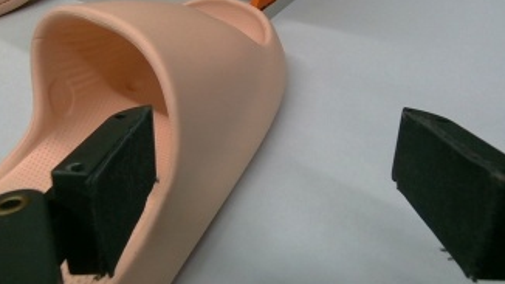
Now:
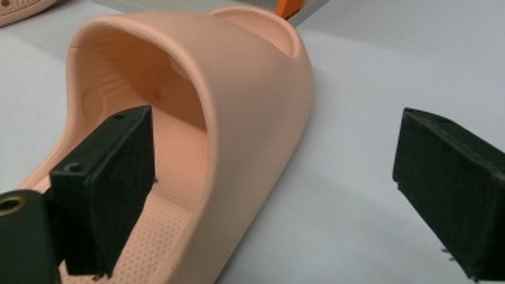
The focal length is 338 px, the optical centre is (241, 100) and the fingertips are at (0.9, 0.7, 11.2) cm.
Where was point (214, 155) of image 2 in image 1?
[176, 141]
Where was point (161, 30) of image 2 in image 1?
[121, 17]
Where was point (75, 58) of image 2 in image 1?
[38, 49]
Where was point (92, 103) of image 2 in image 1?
[59, 95]
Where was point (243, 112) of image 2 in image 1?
[208, 98]
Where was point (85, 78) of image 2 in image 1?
[51, 70]
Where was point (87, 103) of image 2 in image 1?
[54, 95]
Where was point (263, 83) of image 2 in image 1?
[230, 69]
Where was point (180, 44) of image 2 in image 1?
[139, 30]
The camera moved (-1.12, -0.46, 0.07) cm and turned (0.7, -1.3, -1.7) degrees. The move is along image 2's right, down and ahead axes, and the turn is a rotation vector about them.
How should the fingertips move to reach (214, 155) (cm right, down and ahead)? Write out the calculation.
Same point in image 1: (176, 141)
Lens distortion: small
Corrected for the turn = (176, 141) rotated by (-0.7, 1.3, 1.7) degrees = (183, 143)
Shift in x = 183 − 214 = -31 px
Pixels from centre = 183 − 241 = -58 px
Depth = (focal length × move right − pixels from centre × move ahead) / shift = (338 × (-1.12) − (-58) × 0.07) / (-31) = (-378.56 − (-4.06)) / (-31) = -374.5 / (-31) = 12.1 cm
Right of the camera = (x − centre x) × depth / focal length = (214 − 241) × 12.1 / 338 = -1.0 cm
Down from the camera = (y − centre y) × depth / focal length = (155 − 100) × 12.1 / 338 = 2.0 cm
Offset = (right, down, depth) − fingertips = (-1.0, 2.0, 12.1) − (0.9, 0.7, 11.2) = (-1.9, 1.3, 0.9) cm
Between the fingers? maybe
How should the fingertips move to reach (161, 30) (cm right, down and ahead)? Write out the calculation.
Same point in image 1: (121, 17)
Lens distortion: small
Corrected for the turn = (121, 17) rotated by (-0.7, 1.3, 1.7) degrees = (132, 19)
Shift in x = 132 − 161 = -29 px
Pixels from centre = 132 − 241 = -109 px
Depth = (focal length × move right − pixels from centre × move ahead) / shift = (338 × (-1.12) − (-109) × 0.07) / (-29) = (-378.56 − (-7.63)) / (-29) = -370.93 / (-29) = 12.8 cm
Right of the camera = (x − centre x) × depth / focal length = (161 − 241) × 12.8 / 338 = -3.0 cm
Down from the camera = (y − centre y) × depth / focal length = (30 − 100) × 12.8 / 338 = -2.7 cm
Offset = (right, down, depth) − fingertips = (-3.0, -2.7, 12.8) − (0.9, 0.7, 11.2) = (-3.9, -3.4, 1.6) cm
Between the fingers? no
